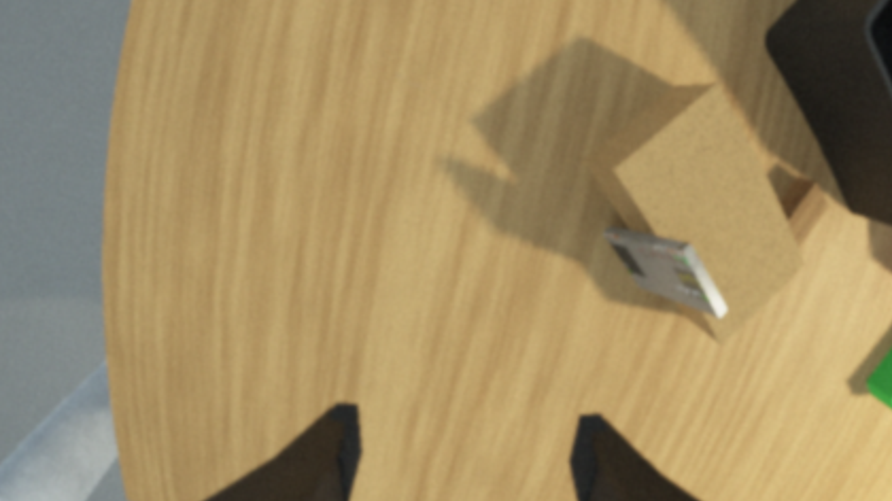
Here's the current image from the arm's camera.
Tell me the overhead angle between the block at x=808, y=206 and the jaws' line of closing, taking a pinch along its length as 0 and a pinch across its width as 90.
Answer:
Approximately 50°
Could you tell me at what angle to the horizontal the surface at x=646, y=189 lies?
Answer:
Approximately 1°
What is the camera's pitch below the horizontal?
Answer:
Approximately 74°
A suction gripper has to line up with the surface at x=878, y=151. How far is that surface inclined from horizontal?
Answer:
Approximately 90°
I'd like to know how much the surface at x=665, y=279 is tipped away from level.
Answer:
Approximately 80°
